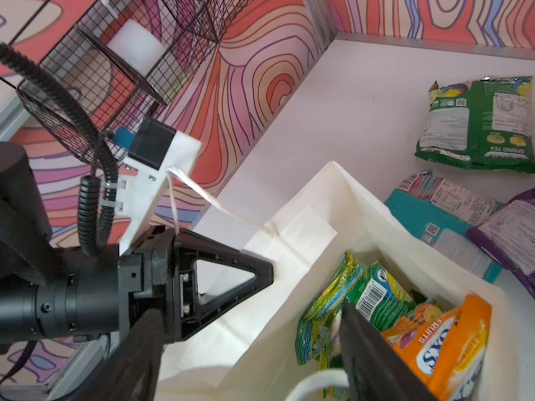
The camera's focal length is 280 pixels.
* **the green pouch at pixel (476, 131) depth along approach from the gripper tips:** 312 mm.
* **the green pouch at pixel (476, 131) lateral offset from jaws:** Right 317 mm.
